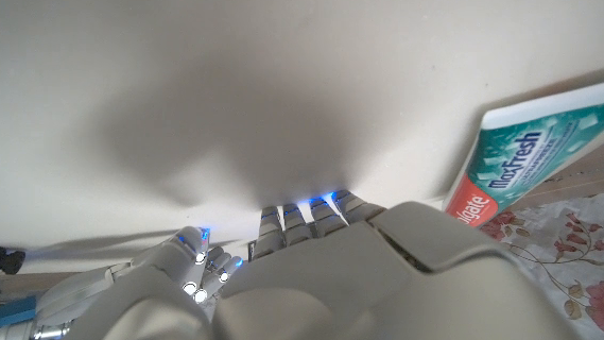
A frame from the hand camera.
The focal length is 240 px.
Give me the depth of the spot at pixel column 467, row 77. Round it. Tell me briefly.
Estimated at 9 cm.
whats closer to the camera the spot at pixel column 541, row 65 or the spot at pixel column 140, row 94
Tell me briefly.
Going with the spot at pixel column 140, row 94.
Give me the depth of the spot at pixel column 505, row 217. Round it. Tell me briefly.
About 54 cm from the camera.
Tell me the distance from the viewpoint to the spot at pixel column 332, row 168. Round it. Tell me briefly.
14 cm or so.
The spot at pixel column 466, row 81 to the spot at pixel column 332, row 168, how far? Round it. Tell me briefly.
Just about 7 cm.
